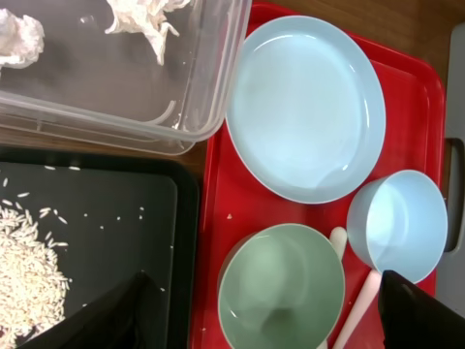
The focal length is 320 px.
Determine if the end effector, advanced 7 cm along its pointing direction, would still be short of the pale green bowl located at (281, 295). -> yes
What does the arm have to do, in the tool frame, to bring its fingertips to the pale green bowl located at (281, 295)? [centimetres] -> right: 1; down: 17; forward: 16
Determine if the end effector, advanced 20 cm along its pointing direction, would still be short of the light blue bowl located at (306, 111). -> yes
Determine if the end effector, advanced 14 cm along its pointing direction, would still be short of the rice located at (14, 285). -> no
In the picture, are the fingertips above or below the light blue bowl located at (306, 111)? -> below
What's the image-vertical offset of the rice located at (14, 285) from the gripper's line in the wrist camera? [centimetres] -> down: 10
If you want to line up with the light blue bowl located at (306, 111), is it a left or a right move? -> right
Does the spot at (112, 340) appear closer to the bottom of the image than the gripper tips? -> yes
